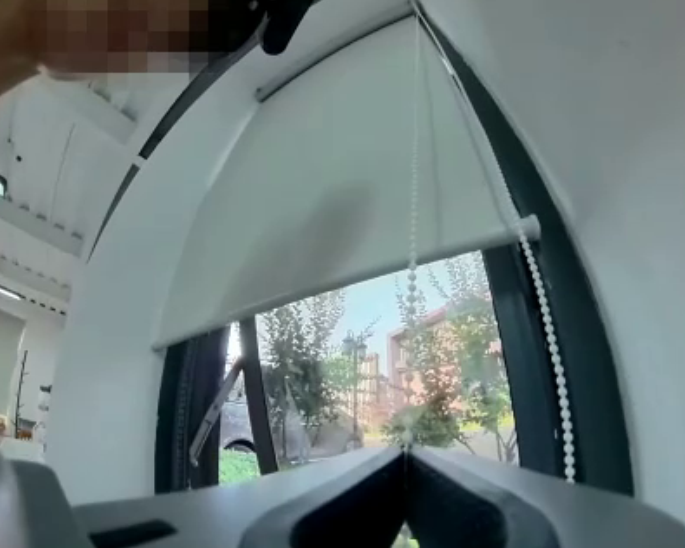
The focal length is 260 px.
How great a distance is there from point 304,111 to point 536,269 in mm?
716

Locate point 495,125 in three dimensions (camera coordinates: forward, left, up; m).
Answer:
(0.294, -0.190, 0.207)

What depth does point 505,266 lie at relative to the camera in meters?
0.24

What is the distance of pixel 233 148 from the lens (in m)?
0.92

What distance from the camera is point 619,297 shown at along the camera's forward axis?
12.3cm

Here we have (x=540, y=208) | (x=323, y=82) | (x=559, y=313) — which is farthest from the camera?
(x=323, y=82)

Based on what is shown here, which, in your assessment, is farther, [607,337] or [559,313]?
[559,313]

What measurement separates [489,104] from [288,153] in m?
0.42

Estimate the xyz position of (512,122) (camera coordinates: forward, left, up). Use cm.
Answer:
(27.1, -20.2, 20.4)

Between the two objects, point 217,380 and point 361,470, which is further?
point 217,380

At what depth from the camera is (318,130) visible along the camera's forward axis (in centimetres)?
56.5

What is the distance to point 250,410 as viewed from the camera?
66.4 cm

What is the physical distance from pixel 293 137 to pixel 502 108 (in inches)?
18.57

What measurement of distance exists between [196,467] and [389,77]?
98.2 cm

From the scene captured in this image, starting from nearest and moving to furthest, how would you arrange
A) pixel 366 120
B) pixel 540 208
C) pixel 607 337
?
1. pixel 607 337
2. pixel 540 208
3. pixel 366 120

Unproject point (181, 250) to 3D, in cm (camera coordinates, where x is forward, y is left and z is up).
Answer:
(69.8, 44.0, 7.2)

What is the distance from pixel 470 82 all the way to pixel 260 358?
775 millimetres

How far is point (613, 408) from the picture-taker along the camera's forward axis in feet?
0.34

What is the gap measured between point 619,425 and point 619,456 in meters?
0.02

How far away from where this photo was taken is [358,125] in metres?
0.48

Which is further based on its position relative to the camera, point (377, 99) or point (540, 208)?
point (377, 99)

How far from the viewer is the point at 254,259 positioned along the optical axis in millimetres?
451

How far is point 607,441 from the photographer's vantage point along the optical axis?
9.6cm
